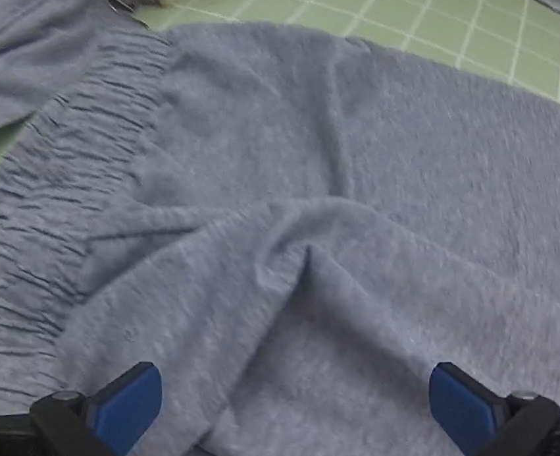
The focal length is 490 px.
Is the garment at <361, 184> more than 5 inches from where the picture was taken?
Yes.
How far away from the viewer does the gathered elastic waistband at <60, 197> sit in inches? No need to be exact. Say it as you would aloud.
Eight inches.
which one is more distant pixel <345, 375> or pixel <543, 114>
Pixel <543, 114>.
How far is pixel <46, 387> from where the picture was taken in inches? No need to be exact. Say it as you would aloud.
Seven inches.
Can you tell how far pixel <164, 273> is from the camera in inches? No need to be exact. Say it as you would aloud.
Seven inches.
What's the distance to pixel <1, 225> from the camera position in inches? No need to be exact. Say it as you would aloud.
Eight inches.
